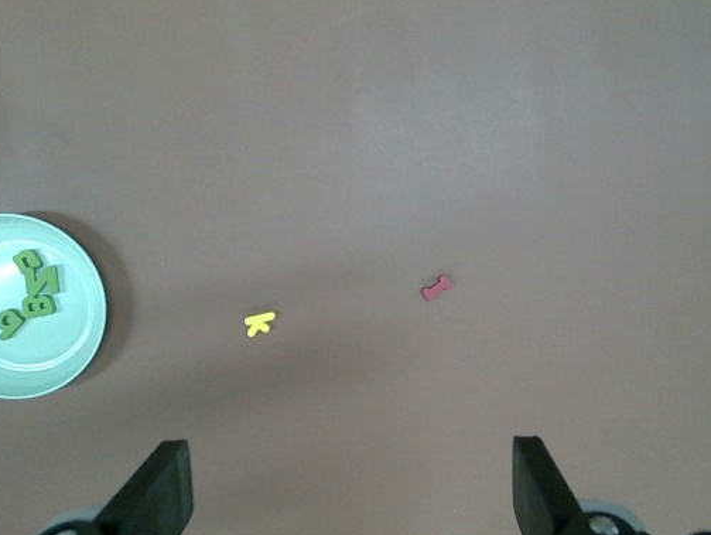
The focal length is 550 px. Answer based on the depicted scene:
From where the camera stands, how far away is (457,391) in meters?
0.625

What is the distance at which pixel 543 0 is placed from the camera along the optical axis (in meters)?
0.566

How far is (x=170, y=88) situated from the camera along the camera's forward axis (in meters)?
0.587

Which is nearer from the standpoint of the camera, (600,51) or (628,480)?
(600,51)

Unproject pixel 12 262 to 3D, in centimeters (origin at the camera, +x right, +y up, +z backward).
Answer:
(-37.0, 0.6, -61.0)

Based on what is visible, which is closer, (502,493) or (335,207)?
(335,207)

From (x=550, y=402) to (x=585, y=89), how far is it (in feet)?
1.165

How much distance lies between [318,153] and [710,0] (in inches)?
18.16

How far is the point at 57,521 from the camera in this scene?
654 millimetres

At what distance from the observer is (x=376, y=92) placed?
22.98 inches

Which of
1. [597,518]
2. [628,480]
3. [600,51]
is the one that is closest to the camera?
[597,518]

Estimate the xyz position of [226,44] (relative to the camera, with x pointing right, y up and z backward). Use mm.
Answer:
(-136, 237, -580)

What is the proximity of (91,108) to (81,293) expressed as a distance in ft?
0.655

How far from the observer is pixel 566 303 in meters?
0.609

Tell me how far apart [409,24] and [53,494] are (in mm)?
660

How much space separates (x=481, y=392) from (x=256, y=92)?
41.6cm

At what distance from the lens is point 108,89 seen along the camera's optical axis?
58.9 centimetres

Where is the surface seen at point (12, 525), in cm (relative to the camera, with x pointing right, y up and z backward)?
(-39.1, -29.4, -65.6)

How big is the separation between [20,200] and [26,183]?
0.064 feet

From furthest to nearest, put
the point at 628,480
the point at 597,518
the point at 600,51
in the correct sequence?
1. the point at 628,480
2. the point at 600,51
3. the point at 597,518

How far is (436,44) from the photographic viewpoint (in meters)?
0.575

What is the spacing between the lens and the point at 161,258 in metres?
0.612

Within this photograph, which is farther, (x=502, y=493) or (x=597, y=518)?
(x=502, y=493)
